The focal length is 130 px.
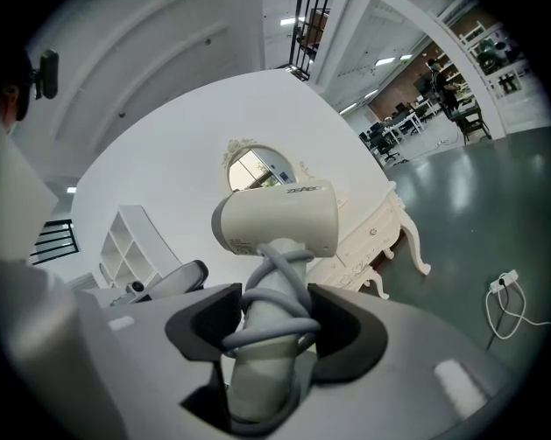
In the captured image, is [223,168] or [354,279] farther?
[223,168]

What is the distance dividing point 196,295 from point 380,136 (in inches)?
225.60

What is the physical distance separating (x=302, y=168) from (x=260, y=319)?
0.950 m

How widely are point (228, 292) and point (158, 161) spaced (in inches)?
53.72

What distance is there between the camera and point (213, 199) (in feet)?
2.965

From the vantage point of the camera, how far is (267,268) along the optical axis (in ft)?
0.283

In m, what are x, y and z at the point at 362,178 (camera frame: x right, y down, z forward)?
(0.707, -0.342, 0.941)

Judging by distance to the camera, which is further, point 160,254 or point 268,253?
point 160,254

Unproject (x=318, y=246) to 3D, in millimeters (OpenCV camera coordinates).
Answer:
(33, 20, 99)

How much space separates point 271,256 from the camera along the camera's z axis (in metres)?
0.087

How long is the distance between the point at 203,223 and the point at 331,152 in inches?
43.80

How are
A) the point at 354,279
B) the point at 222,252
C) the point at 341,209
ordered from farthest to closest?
1. the point at 222,252
2. the point at 341,209
3. the point at 354,279

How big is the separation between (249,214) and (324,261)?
545mm

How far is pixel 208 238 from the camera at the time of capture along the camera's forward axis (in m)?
0.943

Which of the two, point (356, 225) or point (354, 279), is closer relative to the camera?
point (356, 225)

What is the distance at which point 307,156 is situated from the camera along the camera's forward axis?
35.04 inches

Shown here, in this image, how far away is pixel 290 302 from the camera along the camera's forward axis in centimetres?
7.1

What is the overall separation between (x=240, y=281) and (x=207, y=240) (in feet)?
1.346

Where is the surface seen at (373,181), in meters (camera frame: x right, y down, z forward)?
(0.835, -0.327, 0.953)

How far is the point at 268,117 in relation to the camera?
2.782 feet

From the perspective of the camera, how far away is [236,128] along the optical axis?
2.733 ft

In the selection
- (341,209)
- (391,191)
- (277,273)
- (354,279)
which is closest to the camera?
(277,273)

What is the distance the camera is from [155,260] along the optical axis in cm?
75.8
